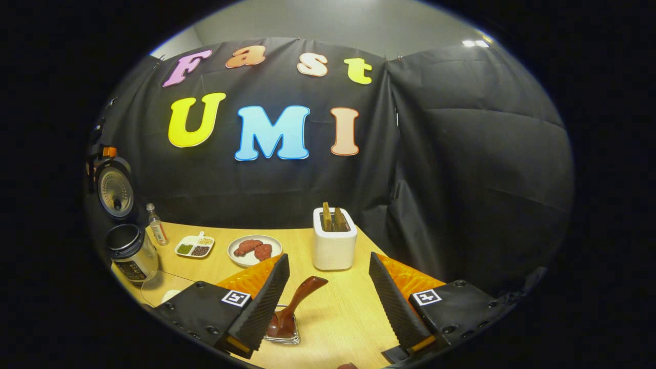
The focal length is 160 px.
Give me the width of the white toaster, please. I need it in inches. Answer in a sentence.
The real-world width of the white toaster is close to 4.4 inches.
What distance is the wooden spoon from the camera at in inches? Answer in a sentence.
The range from the camera to the wooden spoon is 7.8 inches.
